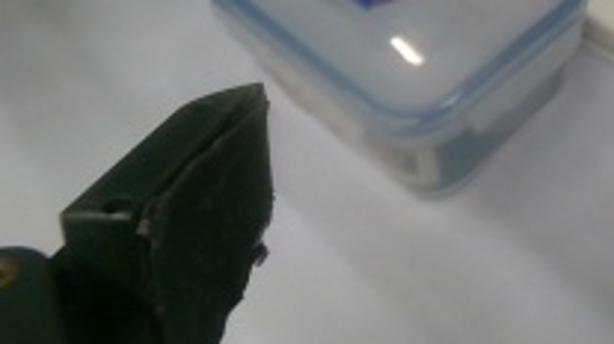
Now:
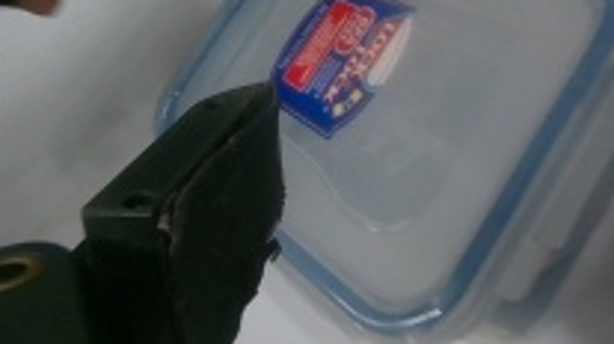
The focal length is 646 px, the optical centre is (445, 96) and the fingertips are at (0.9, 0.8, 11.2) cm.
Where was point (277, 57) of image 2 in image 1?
out of view
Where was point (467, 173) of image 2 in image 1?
[460, 51]
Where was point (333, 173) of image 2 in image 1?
[365, 30]
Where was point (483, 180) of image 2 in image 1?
[474, 56]
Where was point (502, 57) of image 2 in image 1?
out of view
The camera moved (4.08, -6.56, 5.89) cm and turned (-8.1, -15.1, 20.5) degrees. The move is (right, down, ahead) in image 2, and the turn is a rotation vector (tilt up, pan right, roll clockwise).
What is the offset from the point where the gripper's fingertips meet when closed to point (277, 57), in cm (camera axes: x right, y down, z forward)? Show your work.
Same point in image 1: out of view, so can't triangulate
Depth ≈ 17.0 cm
Right of the camera = (x - centre x) · depth / focal length = (277 - 445) · 17.0 / 646 = -4.4 cm
Down from the camera = (y - centre y) · depth / focal length = (57 - 96) · 17.0 / 646 = -1.0 cm
From the fingertips = (right, down, depth) - fingertips = (-4.4, -1.0, 17.0) - (0.9, 0.8, 11.2) = (-5.3, -1.8, 5.8) cm
Between the fingers? no
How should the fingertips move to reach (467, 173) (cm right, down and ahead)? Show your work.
Same point in image 1: (460, 51)
Lens distortion: small
Corrected for the turn = (460, 51) rotated by (8.1, 15.1, -20.5) degrees = (599, -78)
Shift in y = -78 - 173 = -251 px
Pixels from centre = -78 - 96 = -174 px
Depth = (focal length · move down - pixels from centre · move ahead) / shift = (646 · (-6.56) - (-174) · 5.89) / (-251) = (-4237.76 - (-1024.86)) / (-251) = -3212.9 / (-251) = 12.8 cm
Right of the camera = (x - centre x) · depth / focal length = (467 - 445) · 12.8 / 646 = 0.4 cm
Down from the camera = (y - centre y) · depth / focal length = (173 - 96) · 12.8 / 646 = 1.5 cm
From the fingertips = (right, down, depth) - fingertips = (0.4, 1.5, 12.8) - (0.9, 0.8, 11.2) = (-0.5, 0.7, 1.6) cm
Between the fingers? maybe
